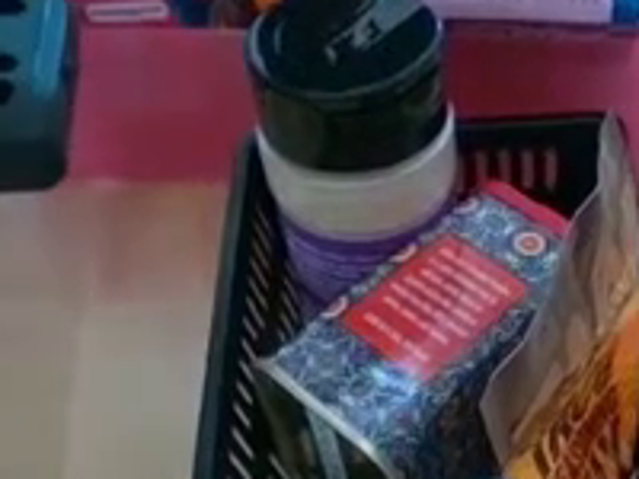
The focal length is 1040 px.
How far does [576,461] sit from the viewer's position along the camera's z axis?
20.9 cm

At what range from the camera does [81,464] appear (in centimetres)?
30.9

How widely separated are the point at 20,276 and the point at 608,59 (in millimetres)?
201

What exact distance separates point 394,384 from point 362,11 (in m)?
0.09

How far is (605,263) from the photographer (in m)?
0.18

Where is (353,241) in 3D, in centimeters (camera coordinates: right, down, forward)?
(0.9, 0.1, 25.5)

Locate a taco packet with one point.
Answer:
(567,439)

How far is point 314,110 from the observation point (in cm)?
23.3

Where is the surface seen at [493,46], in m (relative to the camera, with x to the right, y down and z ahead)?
(0.050, -0.055, 0.299)

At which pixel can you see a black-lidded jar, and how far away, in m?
[353, 100], 0.230 m

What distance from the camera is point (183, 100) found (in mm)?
356

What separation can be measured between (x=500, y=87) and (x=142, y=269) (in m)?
0.13

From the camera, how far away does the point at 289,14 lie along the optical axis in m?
0.25

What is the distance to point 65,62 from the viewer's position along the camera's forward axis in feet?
0.81

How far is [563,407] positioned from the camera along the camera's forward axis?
0.20 m

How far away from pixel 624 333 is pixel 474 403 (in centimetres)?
3.8
